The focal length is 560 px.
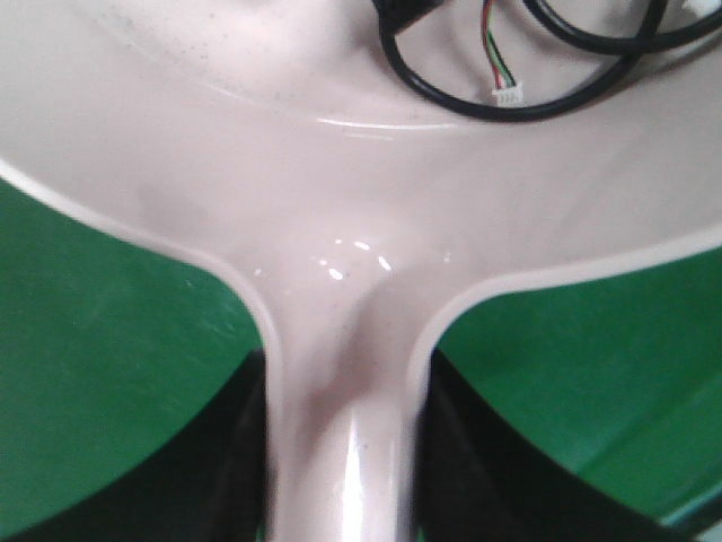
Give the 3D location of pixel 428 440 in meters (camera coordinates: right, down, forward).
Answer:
(0.012, 0.028, 0.081)

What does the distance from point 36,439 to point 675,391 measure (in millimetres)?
263

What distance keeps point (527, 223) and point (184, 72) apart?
0.332ft

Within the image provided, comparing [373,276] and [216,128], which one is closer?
[373,276]

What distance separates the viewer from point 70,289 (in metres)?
0.21

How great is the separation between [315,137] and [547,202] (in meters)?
0.06

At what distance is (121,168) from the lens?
0.410 ft

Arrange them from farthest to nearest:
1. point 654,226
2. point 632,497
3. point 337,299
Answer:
point 632,497, point 337,299, point 654,226

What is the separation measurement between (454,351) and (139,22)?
0.14 meters

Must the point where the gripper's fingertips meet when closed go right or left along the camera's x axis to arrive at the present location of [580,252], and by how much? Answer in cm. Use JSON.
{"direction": "right", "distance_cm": 4.2}

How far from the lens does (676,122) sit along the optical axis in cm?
11.4

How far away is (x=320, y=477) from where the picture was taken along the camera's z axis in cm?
7.1

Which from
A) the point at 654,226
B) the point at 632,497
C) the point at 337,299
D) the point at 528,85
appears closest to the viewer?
the point at 654,226

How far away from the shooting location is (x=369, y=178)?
0.14 meters

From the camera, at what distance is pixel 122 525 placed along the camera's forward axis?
0.06 m

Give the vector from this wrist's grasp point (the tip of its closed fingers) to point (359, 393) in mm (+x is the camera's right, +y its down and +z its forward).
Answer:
(2, -3, -20)

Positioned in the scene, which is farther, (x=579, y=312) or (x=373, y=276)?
(x=579, y=312)

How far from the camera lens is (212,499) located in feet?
0.21

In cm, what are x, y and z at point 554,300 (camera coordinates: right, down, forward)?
(6.7, 1.8, 18.0)

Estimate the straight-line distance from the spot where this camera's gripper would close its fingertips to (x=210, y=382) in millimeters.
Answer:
116

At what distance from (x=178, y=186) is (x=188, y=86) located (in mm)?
39

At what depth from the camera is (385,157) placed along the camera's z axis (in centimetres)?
14.3

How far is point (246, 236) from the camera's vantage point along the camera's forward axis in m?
0.12

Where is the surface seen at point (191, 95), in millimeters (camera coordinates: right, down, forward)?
(-42, -41, 152)

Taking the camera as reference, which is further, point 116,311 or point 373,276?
point 116,311

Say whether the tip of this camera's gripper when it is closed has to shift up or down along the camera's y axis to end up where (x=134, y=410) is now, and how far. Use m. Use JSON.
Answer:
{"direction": "down", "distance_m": 0.039}

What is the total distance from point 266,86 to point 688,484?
0.665 ft
